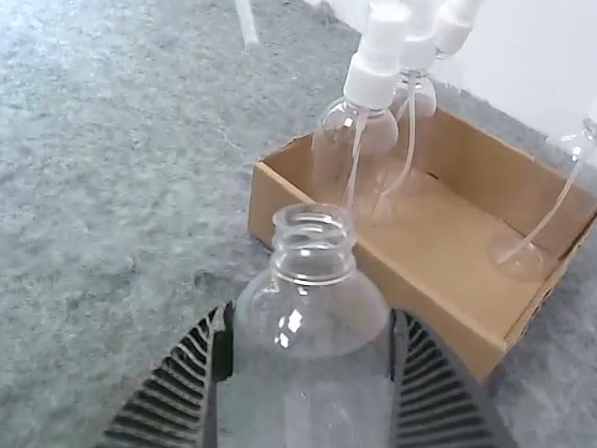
How far away from the viewer does the uncapped bottle near 310,317 sit, in centimeters? Just the number.

11.8

Report the depth difference of pixel 297,42 with respect to pixel 428,12. Measure in centimeters. Just the number.

26.0

Please tell me the depth of pixel 422,420 as seen from the camera. Measure in centimeters. Just the number.

8.8

how far away is pixel 512,149 from the camera in this shot
Measure in centimeters. Just the number.

31.1

What distance separates pixel 547,29 from the camera, in centimeters? Just the number.

40.8

